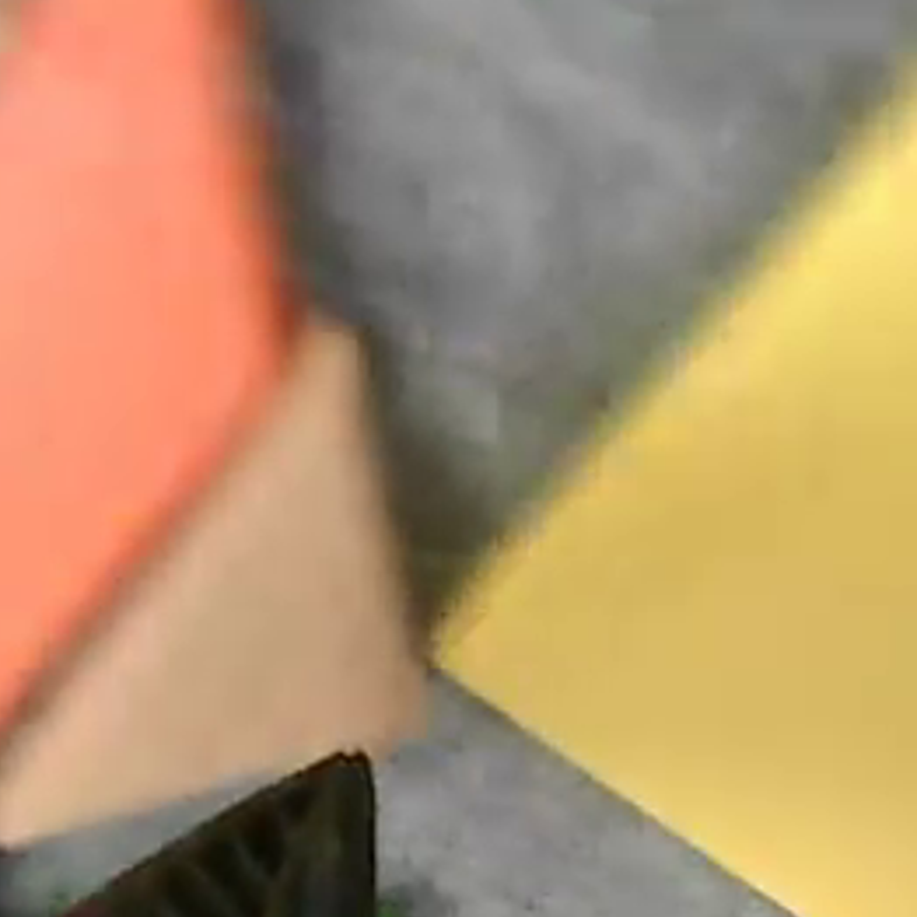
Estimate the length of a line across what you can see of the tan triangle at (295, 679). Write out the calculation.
Physical size ≈ 2.4 cm
Edges: (147, 571), (385, 744)
Apparent size = √((385 − 147)² + (744 − 571)²) = 294 px
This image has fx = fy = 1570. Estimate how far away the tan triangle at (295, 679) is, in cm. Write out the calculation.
Distance = focal length × physical size / apparent size = 1570 × 2.4 / 294 = 12.8 cm
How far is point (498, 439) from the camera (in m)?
0.122
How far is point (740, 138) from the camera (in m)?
0.110
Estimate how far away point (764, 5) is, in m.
0.106
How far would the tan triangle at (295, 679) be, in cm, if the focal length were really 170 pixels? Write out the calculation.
Distance = focal length × physical size / apparent size = 170 × 2.4 / 294 = 1.4 cm
